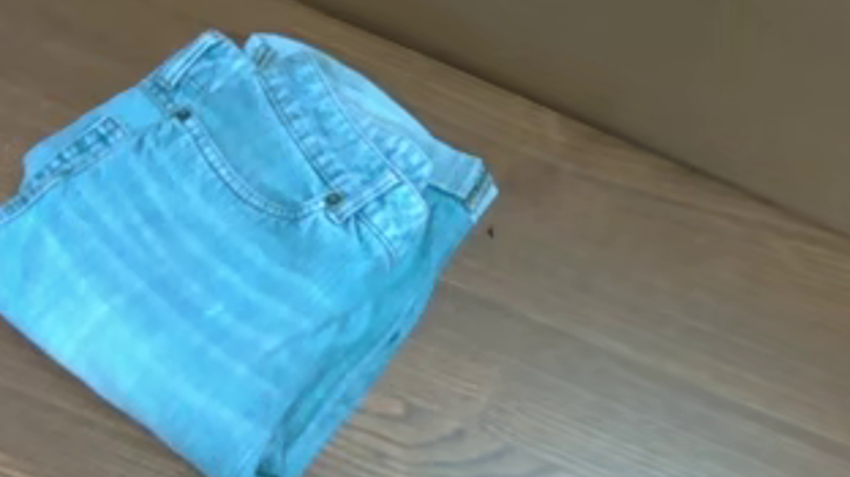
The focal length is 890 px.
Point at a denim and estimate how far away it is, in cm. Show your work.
Location: (213, 249)
Edges: (83, 117), (388, 355)
Span in pixels = √((388 − 83)² + (355 − 117)²) = 387 px
Real span ≈ 24.2 cm
Distance = focal length × real span ÷ span in pixels = 890 × 24.2 ÷ 387 = 55.7 cm
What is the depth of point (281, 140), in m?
0.566
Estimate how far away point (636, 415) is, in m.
0.591
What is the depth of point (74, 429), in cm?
51.4
